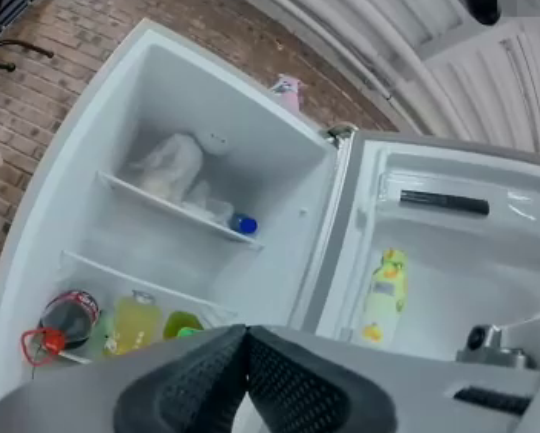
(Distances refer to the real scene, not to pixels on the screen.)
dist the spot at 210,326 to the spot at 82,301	14.0in
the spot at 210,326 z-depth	24.6in
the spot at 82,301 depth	15.8in
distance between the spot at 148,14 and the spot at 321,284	54.0in
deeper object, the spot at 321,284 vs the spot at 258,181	the spot at 258,181
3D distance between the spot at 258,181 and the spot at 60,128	21.8in
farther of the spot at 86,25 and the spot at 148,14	the spot at 148,14
